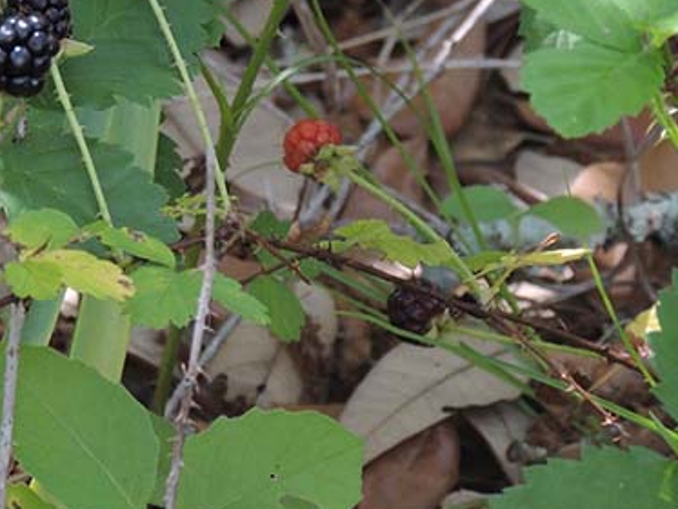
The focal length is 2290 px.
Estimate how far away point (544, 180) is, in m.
0.723
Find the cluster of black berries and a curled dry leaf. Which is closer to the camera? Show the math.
Cluster of black berries: at (24, 37), depth ~ 46.4 cm
Curled dry leaf: at (420, 391), depth ~ 63.0 cm
Comparison: 46.4 < 63.0
Closer: cluster of black berries
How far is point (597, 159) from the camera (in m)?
0.727
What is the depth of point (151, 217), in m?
0.484
